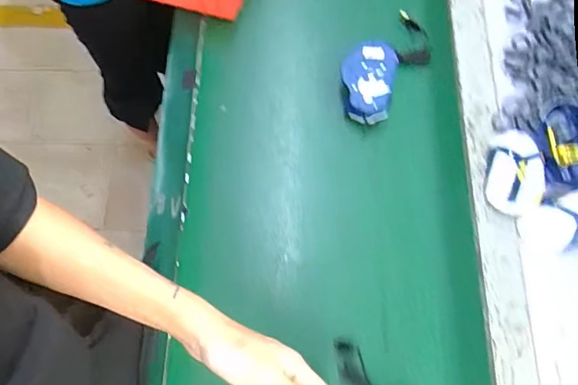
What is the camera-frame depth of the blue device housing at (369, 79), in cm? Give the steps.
Edges: (378, 42), (360, 124)
Physical span across the line of sight ≈ 12.6 cm
Apparent span = √((378 − 360)² + (124 − 42)²) = 84 px
Focal length ≈ 440 px
Depth = focal length × physical span / apparent span = 440 × 12.6 / 84 = 66.0 cm
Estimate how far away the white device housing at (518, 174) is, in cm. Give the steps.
Edges: (515, 129), (515, 218)
Physical span across the line of sight ≈ 12.1 cm
Apparent span = 218 − 129 = 89 px
Depth = focal length × physical span / apparent span = 440 × 12.1 / 89 = 59.8 cm
